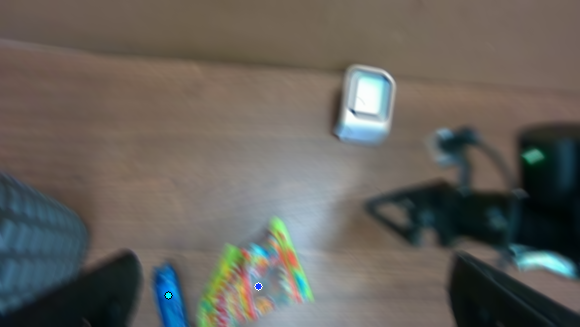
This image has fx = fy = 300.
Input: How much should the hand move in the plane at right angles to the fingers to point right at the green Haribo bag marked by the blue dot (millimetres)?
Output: Left by 51 mm; down by 291 mm.
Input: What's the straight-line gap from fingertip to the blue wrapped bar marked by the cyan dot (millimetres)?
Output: 410 mm.
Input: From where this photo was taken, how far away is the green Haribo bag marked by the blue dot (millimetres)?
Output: 446 mm.
